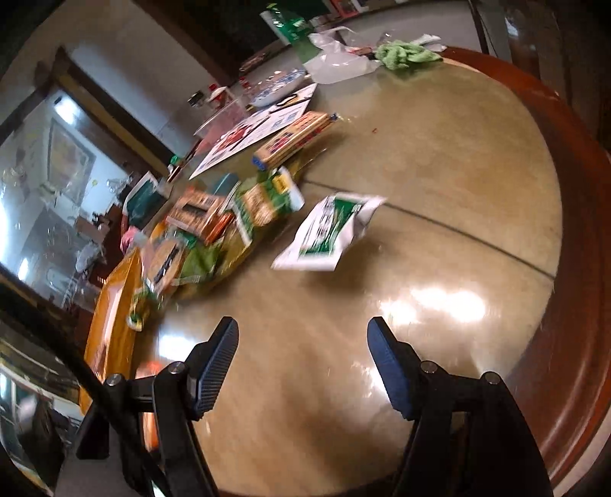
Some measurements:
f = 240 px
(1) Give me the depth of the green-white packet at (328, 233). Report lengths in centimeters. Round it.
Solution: About 15 cm
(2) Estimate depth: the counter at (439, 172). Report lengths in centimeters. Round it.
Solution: About 17 cm
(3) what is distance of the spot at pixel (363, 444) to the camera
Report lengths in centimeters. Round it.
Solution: About 11 cm
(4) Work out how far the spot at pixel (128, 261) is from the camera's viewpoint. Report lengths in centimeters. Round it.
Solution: About 35 cm
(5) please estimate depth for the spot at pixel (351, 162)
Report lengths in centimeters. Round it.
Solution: About 24 cm
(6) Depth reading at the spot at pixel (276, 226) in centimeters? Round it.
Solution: About 25 cm
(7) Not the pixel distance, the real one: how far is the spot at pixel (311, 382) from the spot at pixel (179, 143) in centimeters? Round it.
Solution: About 211 cm
